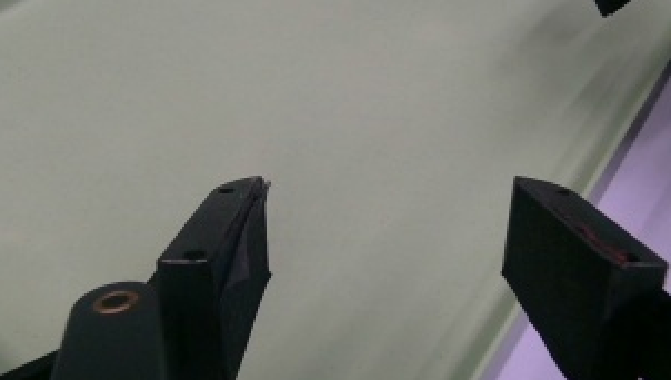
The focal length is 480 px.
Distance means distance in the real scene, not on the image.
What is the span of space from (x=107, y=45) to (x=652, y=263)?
9.05 inches

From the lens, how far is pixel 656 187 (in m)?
0.216

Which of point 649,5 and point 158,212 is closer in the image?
point 158,212

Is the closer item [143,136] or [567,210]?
[567,210]

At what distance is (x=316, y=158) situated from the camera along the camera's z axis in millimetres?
204

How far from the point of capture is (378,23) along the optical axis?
0.816 ft

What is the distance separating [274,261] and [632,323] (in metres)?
0.128

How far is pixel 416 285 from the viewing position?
180mm

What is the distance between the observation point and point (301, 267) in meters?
0.180

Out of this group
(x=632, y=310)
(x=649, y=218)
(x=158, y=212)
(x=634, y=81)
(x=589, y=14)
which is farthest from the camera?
(x=589, y=14)

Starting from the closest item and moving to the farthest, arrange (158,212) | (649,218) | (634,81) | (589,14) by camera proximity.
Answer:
1. (158,212)
2. (649,218)
3. (634,81)
4. (589,14)

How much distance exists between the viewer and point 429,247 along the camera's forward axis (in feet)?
0.618

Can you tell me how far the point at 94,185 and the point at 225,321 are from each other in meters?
0.138

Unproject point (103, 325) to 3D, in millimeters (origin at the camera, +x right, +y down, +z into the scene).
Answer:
(-31, 18, 65)

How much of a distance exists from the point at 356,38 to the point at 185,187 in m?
0.114

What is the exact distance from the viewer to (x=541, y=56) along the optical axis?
0.249 metres

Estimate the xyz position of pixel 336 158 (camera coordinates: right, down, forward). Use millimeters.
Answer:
(0, -13, 205)

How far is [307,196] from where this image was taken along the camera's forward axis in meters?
0.195

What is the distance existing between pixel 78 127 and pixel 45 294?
0.071 meters

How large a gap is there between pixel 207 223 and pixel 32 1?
0.711 feet

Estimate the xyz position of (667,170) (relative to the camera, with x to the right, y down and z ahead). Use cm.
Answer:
(15.5, -0.9, 22.2)

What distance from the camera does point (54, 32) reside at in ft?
0.738

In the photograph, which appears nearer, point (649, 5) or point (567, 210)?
point (567, 210)
